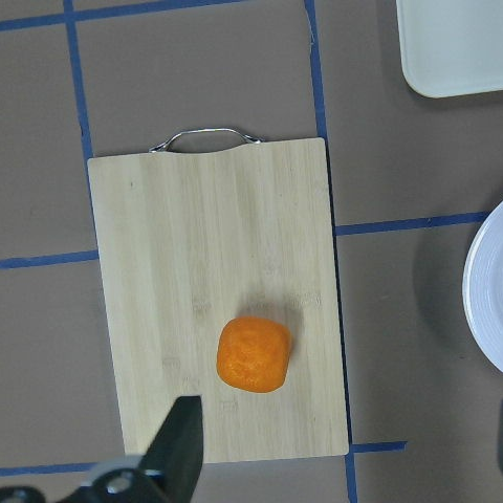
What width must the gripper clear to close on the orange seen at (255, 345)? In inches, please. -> 2.8
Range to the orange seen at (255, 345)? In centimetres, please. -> 46.6
